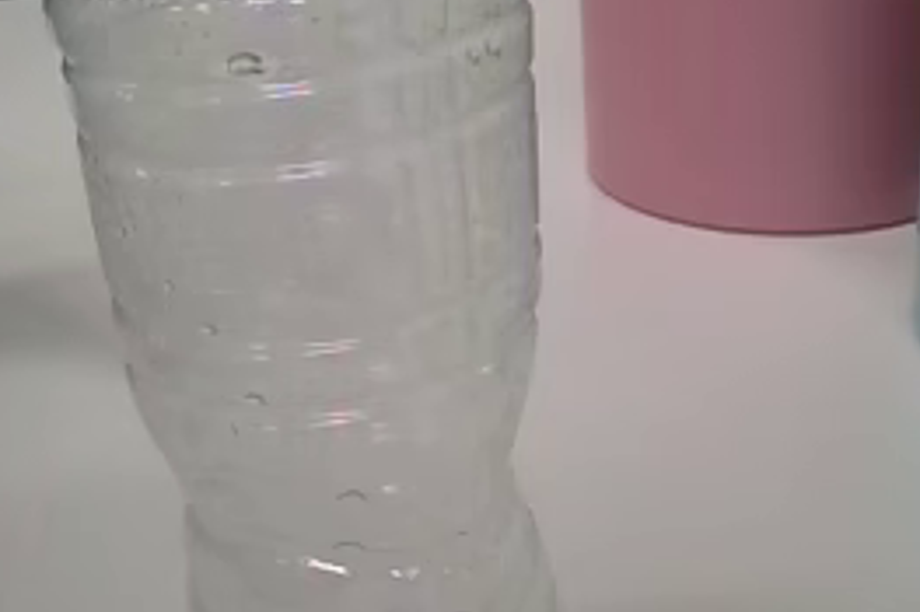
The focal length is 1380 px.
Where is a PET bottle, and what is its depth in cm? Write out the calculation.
Location: (323, 267)
Endpoints: (97, 236), (537, 213)
Size in pixels = √((537 − 97)² + (236 − 213)²) = 441 px
Real size ≈ 5.9 cm
Distance = focal length × real size / size in pixels = 1380 × 5.9 / 441 = 18.5 cm
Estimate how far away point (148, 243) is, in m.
0.17
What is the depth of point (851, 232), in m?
0.47
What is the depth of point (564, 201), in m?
0.52
